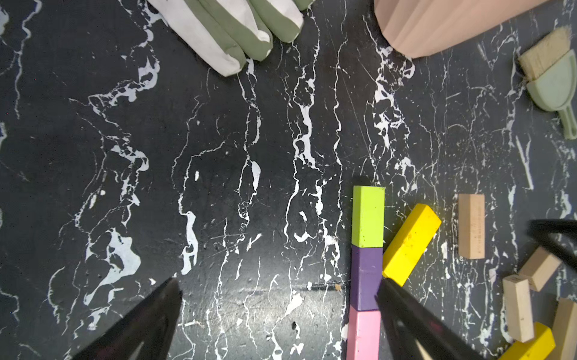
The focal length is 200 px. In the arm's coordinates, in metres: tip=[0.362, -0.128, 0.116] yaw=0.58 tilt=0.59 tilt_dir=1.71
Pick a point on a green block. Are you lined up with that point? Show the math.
Green block: at (367, 195)
Where the gripper would land: (253, 237)
Offset right in the image ≈ 0.118 m
Offset up in the image ≈ 0.038 m
Image right, in the arm's axes = (cos(yaw), sin(yaw)) = (cos(0.58), sin(0.58)) = (0.836, 0.548)
Image up, in the arm's axes = (-sin(yaw), cos(yaw)) = (-0.548, 0.836)
Move = offset right × image right + offset up × image up = 0.118 × (0.836, 0.548) + 0.038 × (-0.548, 0.836) = (0.078, 0.096) m
New position = tip + move = (0.362, -0.128) + (0.078, 0.096) = (0.440, -0.032) m
Distance to move = √(0.078² + 0.096²) = 0.124 m
Lined up (within 0.02 m)? 0.124 ≥ 0.02, so no
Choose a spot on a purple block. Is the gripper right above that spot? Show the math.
Purple block: at (367, 256)
Where the gripper would land: (253, 237)
Offset right in the image ≈ 0.118 m
Offset up in the image ≈ -0.022 m
Image right, in the arm's axes = (cos(yaw), sin(yaw)) = (cos(0.58), sin(0.58)) = (0.836, 0.548)
Image up, in the arm's axes = (-sin(yaw), cos(yaw)) = (-0.548, 0.836)
Move = offset right × image right + offset up × image up = 0.118 × (0.836, 0.548) + (-0.022) × (-0.548, 0.836) = (0.111, 0.046) m
New position = tip + move = (0.362, -0.128) + (0.111, 0.046) = (0.473, -0.082) m
Distance to move = √(0.111² + 0.046²) = 0.120 m
Lined up (within 0.02 m)? 0.120 ≥ 0.02, so no
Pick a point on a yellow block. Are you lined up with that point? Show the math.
Yellow block: at (403, 253)
Where the gripper would land: (253, 237)
Offset right in the image ≈ 0.165 m
Offset up in the image ≈ -0.022 m
Image right, in the arm's axes = (cos(yaw), sin(yaw)) = (cos(0.58), sin(0.58)) = (0.836, 0.548)
Image up, in the arm's axes = (-sin(yaw), cos(yaw)) = (-0.548, 0.836)
Move = offset right × image right + offset up × image up = 0.165 × (0.836, 0.548) + (-0.022) × (-0.548, 0.836) = (0.150, 0.072) m
New position = tip + move = (0.362, -0.128) + (0.150, 0.072) = (0.512, -0.056) m
Distance to move = √(0.150² + 0.072²) = 0.166 m
Lined up (within 0.02 m)? 0.166 ≥ 0.02, so no
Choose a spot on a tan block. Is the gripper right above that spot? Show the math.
Tan block: at (471, 201)
Where the gripper would land: (253, 237)
Offset right in the image ≈ 0.271 m
Offset up in the image ≈ 0.029 m
Image right, in the arm's axes = (cos(yaw), sin(yaw)) = (cos(0.58), sin(0.58)) = (0.836, 0.548)
Image up, in the arm's axes = (-sin(yaw), cos(yaw)) = (-0.548, 0.836)
Move = offset right × image right + offset up × image up = 0.271 × (0.836, 0.548) + 0.029 × (-0.548, 0.836) = (0.211, 0.173) m
New position = tip + move = (0.362, -0.128) + (0.211, 0.173) = (0.573, 0.045) m
Distance to move = √(0.211² + 0.173²) = 0.273 m
Lined up (within 0.02 m)? 0.273 ≥ 0.02, so no
